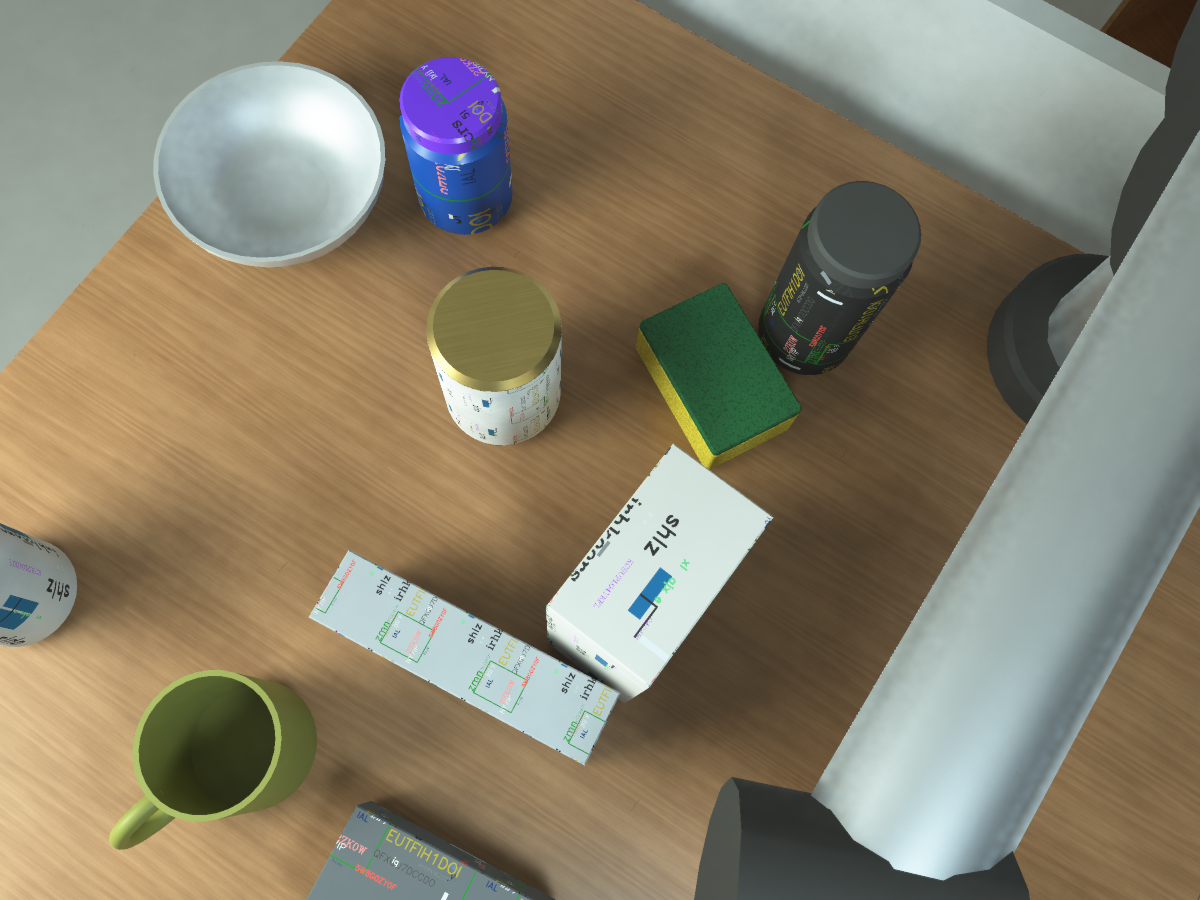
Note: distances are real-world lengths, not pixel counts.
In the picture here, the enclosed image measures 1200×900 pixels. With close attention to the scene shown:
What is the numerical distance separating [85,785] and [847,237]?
0.525 m

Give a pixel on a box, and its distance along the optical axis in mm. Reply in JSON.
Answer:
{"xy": [466, 656], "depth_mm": 525}

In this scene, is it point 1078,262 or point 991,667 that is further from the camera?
point 1078,262

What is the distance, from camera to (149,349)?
65.6 cm

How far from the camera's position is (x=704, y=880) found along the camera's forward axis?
1.370 ft

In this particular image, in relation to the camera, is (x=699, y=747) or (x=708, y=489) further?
(x=699, y=747)

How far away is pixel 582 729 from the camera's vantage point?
0.517 m

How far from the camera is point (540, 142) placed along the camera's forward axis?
71.2 cm

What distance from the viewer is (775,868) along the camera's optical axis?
35.5 cm

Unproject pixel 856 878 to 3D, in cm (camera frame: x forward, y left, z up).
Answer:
(35.6, -9.0, -15.0)

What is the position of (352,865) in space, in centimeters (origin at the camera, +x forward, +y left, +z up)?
(53.2, 13.0, -21.8)

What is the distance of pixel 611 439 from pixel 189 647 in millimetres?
285

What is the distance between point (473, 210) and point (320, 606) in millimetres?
275

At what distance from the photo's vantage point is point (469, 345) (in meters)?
0.549

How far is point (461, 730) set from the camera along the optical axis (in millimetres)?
598

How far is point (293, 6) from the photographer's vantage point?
5.339 ft

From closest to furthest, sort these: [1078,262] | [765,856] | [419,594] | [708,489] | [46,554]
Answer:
[765,856]
[708,489]
[419,594]
[46,554]
[1078,262]

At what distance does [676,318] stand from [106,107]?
130.6 centimetres
